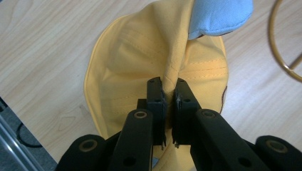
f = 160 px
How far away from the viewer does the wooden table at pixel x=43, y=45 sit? Around 22.5 centimeters
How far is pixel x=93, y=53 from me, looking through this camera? Around 21.7 centimeters
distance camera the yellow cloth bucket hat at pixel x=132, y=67 Around 15.7 centimeters
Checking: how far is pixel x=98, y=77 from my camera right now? Around 21.4 centimeters
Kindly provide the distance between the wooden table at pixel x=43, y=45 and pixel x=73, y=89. Around 7.8 centimeters
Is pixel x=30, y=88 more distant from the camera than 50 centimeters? No
